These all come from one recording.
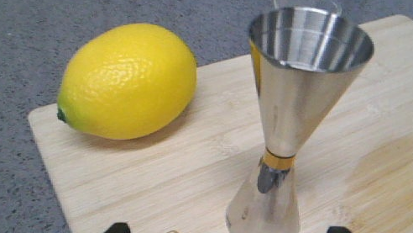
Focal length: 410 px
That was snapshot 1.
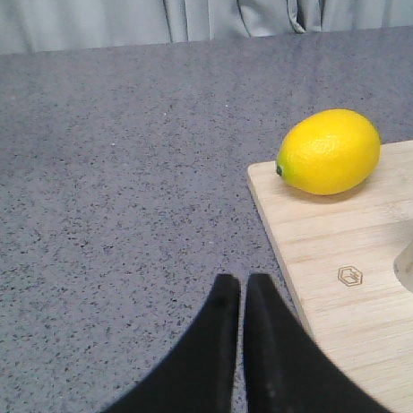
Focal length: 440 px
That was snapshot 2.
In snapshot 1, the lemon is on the left.
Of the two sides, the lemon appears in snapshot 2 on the right.
